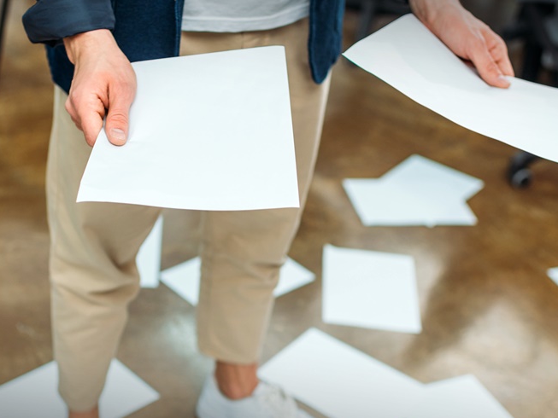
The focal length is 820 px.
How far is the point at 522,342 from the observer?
181cm

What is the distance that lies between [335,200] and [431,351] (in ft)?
2.02

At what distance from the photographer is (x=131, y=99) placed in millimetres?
859

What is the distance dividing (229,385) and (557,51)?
1.38 m

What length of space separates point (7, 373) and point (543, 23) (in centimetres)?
165

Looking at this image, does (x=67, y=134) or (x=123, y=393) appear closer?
(x=67, y=134)

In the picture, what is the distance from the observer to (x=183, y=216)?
2.08m

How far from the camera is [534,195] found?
2.39m

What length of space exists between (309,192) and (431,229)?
1.10 feet

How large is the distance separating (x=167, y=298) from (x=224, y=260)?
1.79 feet

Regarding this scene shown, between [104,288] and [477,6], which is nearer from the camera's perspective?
[104,288]

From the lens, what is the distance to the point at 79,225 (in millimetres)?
1066

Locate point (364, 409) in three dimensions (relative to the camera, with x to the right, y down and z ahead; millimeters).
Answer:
(160, 378, 1574)

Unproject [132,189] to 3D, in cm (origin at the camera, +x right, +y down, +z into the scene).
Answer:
(-14, -2, 80)

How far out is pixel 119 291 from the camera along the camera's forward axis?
3.89 feet

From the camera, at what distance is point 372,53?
985mm

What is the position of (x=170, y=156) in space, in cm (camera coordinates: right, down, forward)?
(-11, -5, 85)

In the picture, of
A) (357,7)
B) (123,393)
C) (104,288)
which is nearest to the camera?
(104,288)

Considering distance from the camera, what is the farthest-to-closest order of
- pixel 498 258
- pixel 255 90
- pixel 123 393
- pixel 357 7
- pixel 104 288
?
pixel 357 7, pixel 498 258, pixel 123 393, pixel 104 288, pixel 255 90

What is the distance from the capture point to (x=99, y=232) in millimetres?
1077

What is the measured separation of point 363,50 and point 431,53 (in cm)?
10

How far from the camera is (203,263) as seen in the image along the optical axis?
1.32 meters

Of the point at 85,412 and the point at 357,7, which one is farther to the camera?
the point at 357,7
